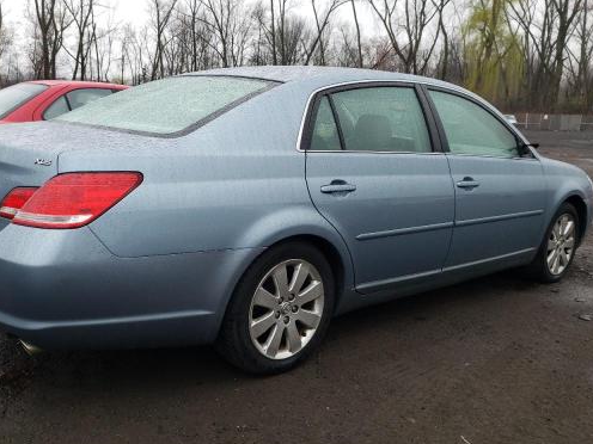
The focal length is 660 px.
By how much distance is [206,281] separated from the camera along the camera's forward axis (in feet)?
9.02

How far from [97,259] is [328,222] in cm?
119

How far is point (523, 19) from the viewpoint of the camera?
57.0 metres

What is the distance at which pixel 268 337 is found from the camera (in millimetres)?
3132

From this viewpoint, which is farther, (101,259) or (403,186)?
(403,186)

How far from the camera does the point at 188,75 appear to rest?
12.9 ft

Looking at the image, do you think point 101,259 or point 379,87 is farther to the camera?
point 379,87

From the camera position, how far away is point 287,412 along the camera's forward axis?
284 centimetres

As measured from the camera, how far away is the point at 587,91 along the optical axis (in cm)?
6492

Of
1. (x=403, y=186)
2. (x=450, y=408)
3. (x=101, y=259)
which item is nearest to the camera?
(x=101, y=259)

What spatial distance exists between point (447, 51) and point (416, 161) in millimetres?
44545

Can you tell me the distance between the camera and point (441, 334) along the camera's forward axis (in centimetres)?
393

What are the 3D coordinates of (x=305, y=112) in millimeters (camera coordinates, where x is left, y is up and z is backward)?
(-43, 540, -3279)

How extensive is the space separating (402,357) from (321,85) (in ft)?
4.94

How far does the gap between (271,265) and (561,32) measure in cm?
5526

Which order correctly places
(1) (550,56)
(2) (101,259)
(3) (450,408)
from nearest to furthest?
(2) (101,259) < (3) (450,408) < (1) (550,56)

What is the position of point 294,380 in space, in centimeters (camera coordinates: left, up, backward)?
(1, -77, -317)

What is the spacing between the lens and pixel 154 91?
12.2 feet

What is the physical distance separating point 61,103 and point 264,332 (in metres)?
4.70

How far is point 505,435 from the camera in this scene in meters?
2.76

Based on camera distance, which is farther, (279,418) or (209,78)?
(209,78)

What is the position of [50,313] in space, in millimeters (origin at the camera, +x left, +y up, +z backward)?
(938, -349, -2454)

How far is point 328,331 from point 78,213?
189 cm
